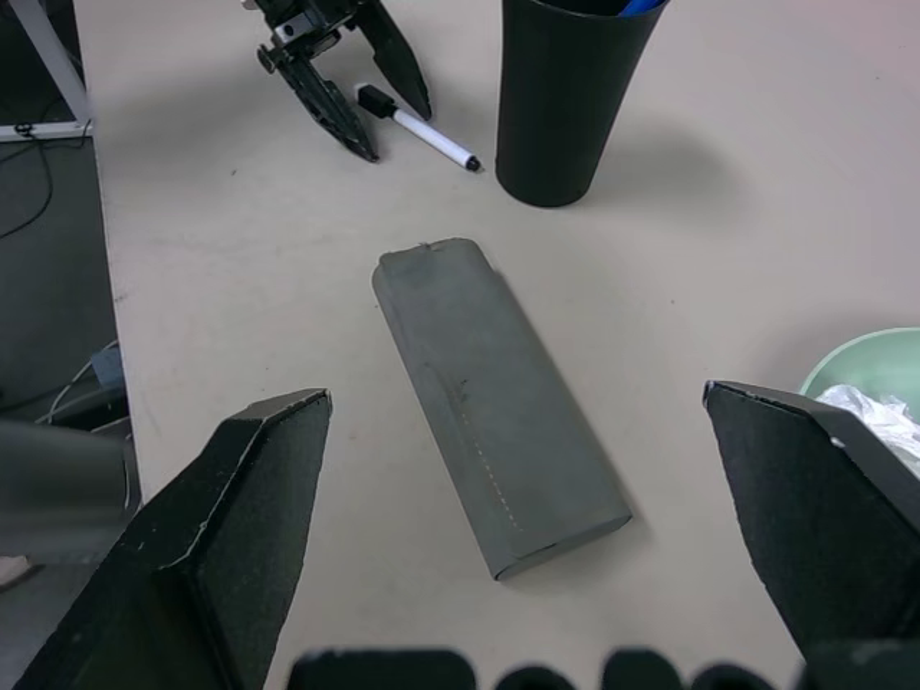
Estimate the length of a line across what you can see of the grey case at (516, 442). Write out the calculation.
Real size: about 14.9 cm
Edges: (431, 245), (564, 551)
Size in pixels = sqrt((564 - 431)^2 + (551 - 245)^2) = 334 px
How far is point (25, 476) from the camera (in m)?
0.379
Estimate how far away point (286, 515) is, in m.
0.082
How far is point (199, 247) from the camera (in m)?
0.306
